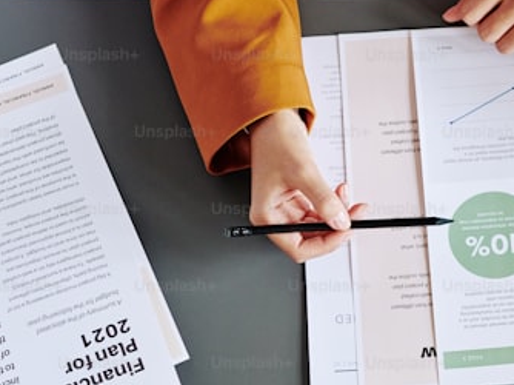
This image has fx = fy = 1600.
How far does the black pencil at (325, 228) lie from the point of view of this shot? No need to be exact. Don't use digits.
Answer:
four feet
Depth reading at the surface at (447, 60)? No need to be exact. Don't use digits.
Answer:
four feet
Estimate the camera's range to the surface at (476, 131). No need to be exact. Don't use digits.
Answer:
four feet
